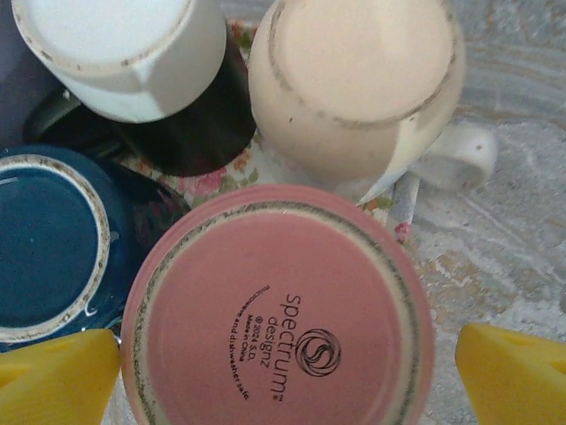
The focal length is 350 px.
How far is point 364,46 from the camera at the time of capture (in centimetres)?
12.1

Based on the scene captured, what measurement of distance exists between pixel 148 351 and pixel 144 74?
93 millimetres

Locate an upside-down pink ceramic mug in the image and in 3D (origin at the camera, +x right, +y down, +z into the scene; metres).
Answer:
(279, 319), at (-0.001, 0.027, 0.089)

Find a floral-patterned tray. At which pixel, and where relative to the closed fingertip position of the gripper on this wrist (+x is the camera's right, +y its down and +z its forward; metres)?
(212, 181), offset (-0.046, -0.055, 0.123)

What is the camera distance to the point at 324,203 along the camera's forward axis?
0.09 meters

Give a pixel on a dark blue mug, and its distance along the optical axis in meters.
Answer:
(49,248), 0.130 meters

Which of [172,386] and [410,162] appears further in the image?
[410,162]

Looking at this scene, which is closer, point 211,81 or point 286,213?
point 286,213

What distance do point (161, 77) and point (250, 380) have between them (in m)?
0.11

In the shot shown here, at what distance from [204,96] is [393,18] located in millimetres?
82

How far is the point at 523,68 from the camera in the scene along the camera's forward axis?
8.81 inches

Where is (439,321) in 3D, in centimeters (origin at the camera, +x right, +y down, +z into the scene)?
(9.3, 6.5, 20.5)

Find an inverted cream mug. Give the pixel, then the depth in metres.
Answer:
(354, 80), 0.120 metres

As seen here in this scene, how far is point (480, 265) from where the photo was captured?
20.9cm

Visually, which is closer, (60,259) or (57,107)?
(60,259)

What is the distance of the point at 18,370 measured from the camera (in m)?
0.07

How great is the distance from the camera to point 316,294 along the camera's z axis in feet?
0.29

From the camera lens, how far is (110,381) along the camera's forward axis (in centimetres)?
9.0

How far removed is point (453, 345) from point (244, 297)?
16.8 centimetres

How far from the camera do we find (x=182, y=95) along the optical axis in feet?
0.46

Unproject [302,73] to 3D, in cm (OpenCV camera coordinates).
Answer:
(0.6, -4.9, 12.1)
